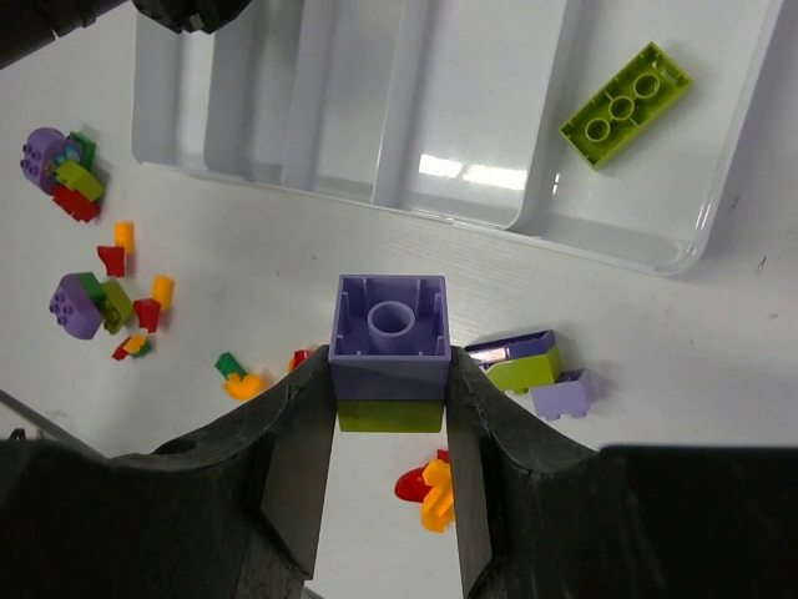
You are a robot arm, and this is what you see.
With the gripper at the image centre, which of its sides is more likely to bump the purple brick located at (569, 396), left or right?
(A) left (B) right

(B) right

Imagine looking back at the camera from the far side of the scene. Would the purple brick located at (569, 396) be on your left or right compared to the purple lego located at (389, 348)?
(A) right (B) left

(B) left

